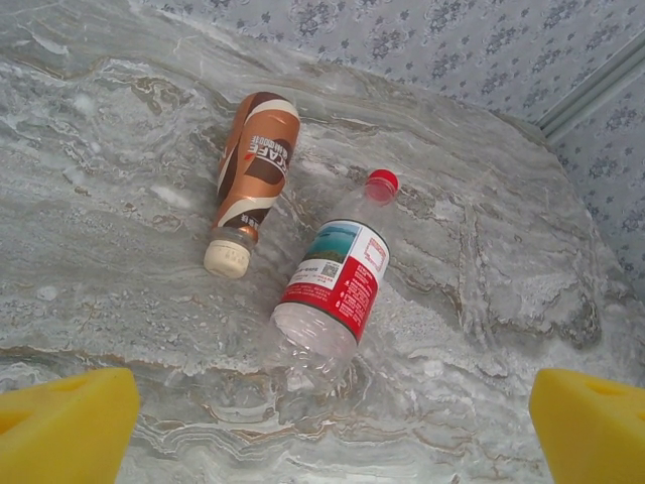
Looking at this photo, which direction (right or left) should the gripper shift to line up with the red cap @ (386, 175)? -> right
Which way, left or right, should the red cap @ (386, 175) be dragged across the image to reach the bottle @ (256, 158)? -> left
